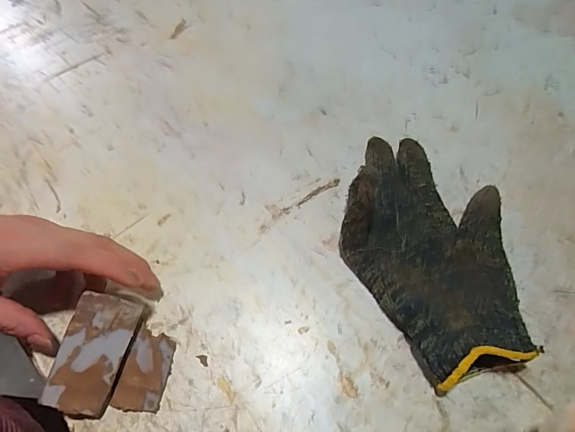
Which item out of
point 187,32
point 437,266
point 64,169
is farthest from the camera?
point 187,32

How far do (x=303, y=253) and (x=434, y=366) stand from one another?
119 millimetres

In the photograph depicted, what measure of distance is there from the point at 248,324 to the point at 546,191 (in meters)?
0.280

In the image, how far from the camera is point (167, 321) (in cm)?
27.1

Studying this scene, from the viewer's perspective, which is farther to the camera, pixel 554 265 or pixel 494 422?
pixel 554 265

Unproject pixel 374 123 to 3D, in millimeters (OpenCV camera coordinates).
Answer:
(86, -90, 372)

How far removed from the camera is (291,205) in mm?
321

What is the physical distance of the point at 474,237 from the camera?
28.6 centimetres

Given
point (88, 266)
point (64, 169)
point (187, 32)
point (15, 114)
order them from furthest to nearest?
point (187, 32) → point (15, 114) → point (64, 169) → point (88, 266)

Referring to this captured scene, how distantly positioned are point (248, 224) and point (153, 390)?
0.447 feet

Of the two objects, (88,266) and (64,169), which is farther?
(64,169)

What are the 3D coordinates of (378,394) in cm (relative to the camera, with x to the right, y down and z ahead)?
(6.0, 11.6, 24.8)

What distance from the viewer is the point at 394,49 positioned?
1.390 ft

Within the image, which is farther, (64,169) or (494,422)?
(64,169)

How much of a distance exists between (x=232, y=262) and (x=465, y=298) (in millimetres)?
172

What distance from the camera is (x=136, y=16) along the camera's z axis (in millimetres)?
461

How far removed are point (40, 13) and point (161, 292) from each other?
408 millimetres

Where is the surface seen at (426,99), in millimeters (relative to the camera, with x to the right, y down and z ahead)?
(142, -119, 388)

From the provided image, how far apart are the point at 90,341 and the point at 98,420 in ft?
0.163

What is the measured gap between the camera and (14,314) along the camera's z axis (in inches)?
9.21

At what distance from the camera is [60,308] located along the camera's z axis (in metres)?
0.272

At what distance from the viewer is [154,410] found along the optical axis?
24.1 cm

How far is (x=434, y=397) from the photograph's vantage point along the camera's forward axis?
0.815 feet
